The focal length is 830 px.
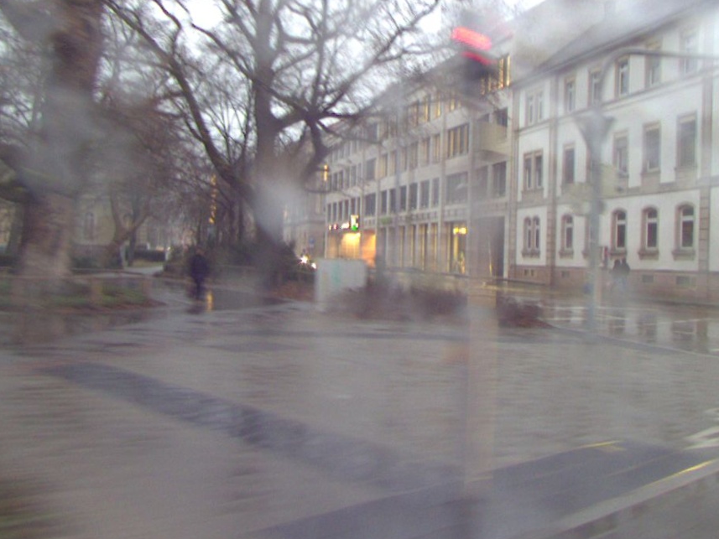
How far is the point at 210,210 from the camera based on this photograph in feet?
208

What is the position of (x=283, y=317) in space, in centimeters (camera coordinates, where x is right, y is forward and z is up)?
(-168, 1819, -100)

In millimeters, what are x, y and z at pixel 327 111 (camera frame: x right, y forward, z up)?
(-1349, 34408, 6301)

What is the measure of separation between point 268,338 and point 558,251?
37018 mm

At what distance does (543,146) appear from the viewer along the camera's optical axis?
49.7 m

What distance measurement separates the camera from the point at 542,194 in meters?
49.9

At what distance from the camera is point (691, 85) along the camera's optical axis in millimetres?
37182

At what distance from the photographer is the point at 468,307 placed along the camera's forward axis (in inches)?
725

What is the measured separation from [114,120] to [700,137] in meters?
27.0

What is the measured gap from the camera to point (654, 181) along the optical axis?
39.6 meters

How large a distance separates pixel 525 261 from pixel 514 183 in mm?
5115

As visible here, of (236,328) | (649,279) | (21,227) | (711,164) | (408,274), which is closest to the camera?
(236,328)

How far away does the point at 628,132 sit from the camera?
41.9 metres

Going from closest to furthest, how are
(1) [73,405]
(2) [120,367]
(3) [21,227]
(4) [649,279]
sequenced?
(1) [73,405], (2) [120,367], (3) [21,227], (4) [649,279]

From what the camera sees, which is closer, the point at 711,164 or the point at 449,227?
the point at 711,164

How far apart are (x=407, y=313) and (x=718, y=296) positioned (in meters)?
21.0

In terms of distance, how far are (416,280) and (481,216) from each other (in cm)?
3754

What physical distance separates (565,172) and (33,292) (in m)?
33.5

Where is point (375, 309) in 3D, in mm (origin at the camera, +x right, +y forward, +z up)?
(346, 19869, -913)

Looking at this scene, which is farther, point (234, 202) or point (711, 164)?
point (234, 202)

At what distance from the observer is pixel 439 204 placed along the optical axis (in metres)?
66.3

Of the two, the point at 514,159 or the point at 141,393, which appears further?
the point at 514,159

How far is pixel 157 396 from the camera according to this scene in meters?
8.22
